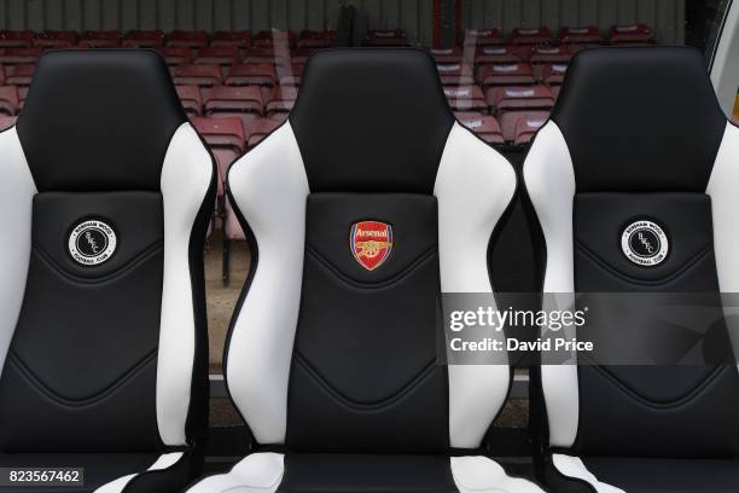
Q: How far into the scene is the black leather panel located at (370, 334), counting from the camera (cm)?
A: ~223.7 centimeters
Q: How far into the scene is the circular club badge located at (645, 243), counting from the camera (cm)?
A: ~226.1 centimeters
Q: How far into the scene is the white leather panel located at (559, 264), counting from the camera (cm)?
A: ~220.1 centimeters
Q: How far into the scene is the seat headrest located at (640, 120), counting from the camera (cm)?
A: ~226.0 centimeters
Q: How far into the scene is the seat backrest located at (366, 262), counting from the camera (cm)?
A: ~226.0 centimeters
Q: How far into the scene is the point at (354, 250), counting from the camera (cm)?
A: ~226.7 centimeters
